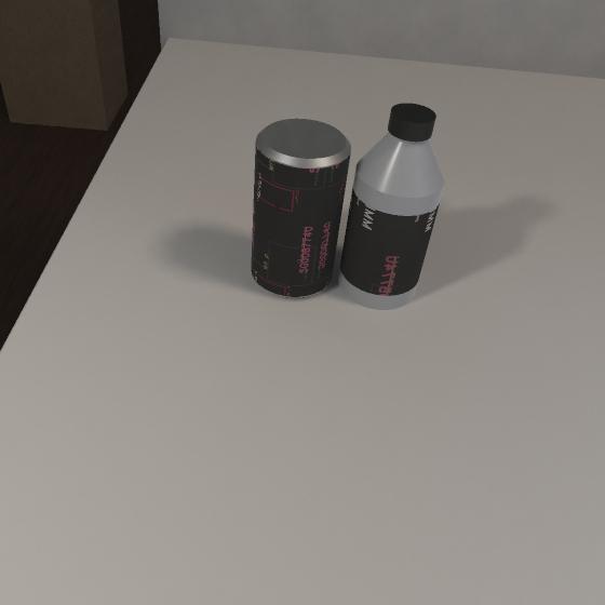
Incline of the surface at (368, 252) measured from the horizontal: 90 deg
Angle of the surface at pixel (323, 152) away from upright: 88 deg
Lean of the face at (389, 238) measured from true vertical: 0 deg
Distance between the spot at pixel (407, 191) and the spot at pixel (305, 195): 69 mm
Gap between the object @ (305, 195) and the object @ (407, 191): 5 mm
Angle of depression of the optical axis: 42 deg
